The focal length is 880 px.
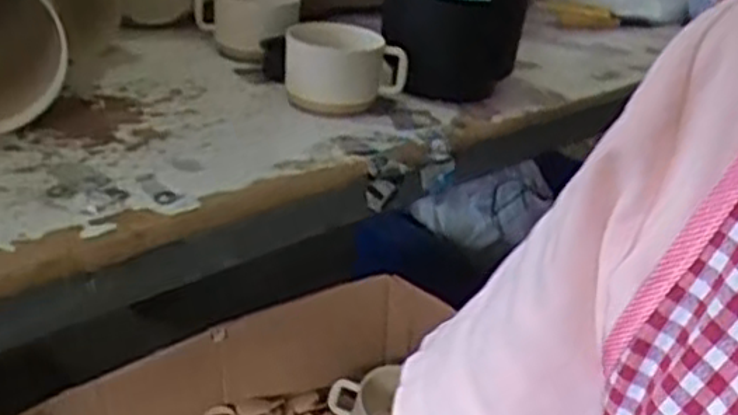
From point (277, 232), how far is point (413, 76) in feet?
0.823

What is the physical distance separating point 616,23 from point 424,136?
2.157 ft

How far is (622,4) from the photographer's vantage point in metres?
1.316

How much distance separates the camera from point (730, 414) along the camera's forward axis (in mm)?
228

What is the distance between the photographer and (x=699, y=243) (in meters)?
0.246

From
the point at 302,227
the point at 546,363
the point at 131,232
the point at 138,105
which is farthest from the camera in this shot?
the point at 138,105

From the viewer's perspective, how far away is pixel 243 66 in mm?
912

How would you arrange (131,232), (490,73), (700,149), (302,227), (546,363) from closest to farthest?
(700,149)
(546,363)
(131,232)
(302,227)
(490,73)

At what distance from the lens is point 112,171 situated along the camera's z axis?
2.142ft

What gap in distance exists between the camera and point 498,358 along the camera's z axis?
0.317m

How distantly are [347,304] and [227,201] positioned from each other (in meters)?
0.228

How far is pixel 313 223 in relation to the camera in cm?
69.6

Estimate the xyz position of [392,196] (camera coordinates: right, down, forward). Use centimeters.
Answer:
(2.0, -0.9, 75.6)

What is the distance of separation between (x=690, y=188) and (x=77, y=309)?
42.0 cm

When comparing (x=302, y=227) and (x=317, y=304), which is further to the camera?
(x=317, y=304)

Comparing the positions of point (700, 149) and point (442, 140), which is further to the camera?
point (442, 140)

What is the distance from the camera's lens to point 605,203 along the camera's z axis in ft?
0.893

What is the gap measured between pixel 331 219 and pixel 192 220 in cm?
13.8

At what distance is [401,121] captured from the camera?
820 mm

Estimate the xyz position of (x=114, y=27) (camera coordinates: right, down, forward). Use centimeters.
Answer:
(-27.1, -19.2, 92.9)

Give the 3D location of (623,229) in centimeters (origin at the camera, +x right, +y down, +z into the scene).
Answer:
(7.8, 0.7, 26.9)

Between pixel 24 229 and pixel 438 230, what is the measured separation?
1.093 meters

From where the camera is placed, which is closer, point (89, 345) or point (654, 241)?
point (654, 241)
